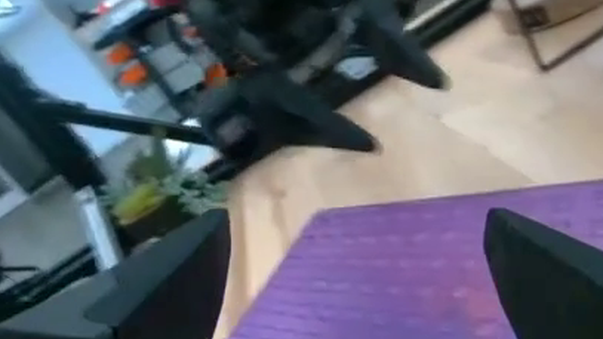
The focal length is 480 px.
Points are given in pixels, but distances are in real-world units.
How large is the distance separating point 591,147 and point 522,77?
0.489ft

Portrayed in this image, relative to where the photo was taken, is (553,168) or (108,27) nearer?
(553,168)

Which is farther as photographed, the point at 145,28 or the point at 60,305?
the point at 145,28

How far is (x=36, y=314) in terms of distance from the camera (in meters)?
0.062

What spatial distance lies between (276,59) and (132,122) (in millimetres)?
401

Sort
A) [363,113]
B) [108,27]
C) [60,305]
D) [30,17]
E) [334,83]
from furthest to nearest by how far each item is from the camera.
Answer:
[30,17] → [108,27] → [334,83] → [363,113] → [60,305]

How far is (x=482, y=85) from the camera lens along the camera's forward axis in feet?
1.593

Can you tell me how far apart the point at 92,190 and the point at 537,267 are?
668mm

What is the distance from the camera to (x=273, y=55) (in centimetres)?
30.7

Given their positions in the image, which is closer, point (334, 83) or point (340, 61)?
point (340, 61)

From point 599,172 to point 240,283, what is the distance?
0.989ft

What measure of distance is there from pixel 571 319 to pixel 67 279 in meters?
0.764

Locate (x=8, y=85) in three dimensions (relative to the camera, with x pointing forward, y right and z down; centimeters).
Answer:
(60.8, -37.4, -10.8)

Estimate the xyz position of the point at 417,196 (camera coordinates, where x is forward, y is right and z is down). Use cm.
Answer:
(39.6, 9.6, 2.2)

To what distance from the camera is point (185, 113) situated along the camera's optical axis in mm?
2720

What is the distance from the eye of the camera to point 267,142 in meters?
0.314

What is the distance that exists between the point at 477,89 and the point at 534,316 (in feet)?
1.431

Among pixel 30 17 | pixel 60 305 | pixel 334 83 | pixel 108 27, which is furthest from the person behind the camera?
pixel 30 17

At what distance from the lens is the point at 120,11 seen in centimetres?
254.7

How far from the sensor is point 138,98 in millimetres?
2647

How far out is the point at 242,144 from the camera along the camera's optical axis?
0.311 meters

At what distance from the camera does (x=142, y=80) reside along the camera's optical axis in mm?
2628

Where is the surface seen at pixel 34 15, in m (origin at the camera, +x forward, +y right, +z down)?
(3.925, -2.217, -1.283)
